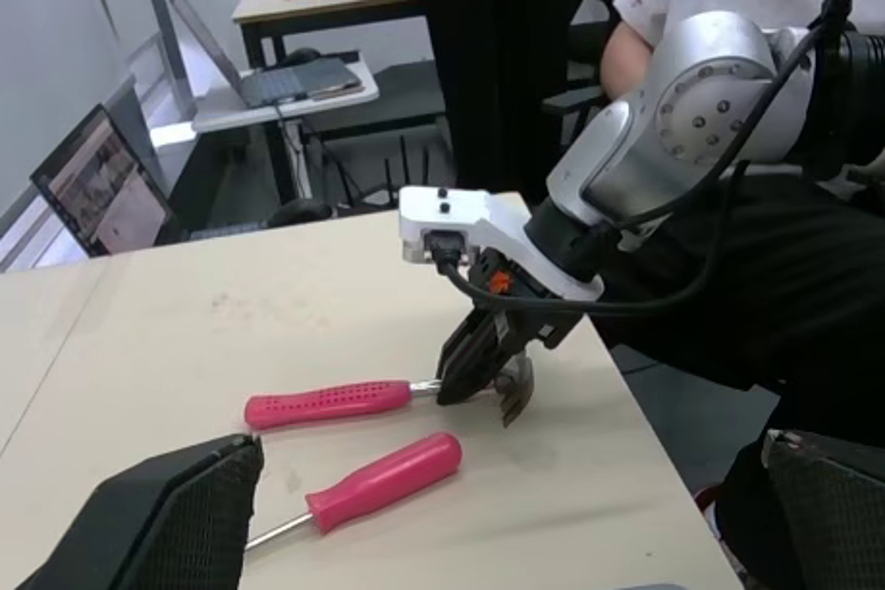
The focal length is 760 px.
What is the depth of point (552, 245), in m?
0.399
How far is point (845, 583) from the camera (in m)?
0.084
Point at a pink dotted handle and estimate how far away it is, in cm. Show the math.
Location: (430, 459)
Endpoints: (312, 516), (460, 446)
Apparent size = sqrt((460 - 312)**2 + (516 - 446)**2) = 164 px
Physical size ~ 8.6 cm
Distance = focal length * physical size / apparent size = 760 * 8.6 / 164 = 39.9 cm
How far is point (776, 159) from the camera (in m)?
0.365
